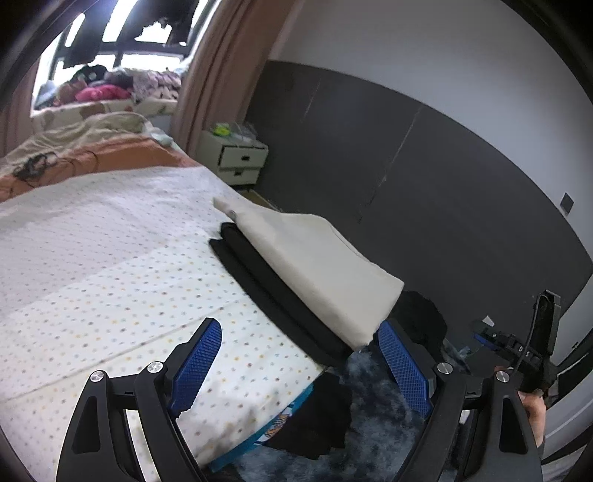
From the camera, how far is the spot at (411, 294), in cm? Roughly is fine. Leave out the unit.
121
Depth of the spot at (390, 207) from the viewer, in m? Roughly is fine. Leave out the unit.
1.25
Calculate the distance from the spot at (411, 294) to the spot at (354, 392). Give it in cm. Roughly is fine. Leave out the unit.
68
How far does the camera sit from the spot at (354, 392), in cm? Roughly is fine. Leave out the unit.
81
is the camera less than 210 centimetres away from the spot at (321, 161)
Yep
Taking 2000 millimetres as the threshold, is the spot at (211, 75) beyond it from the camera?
Nope
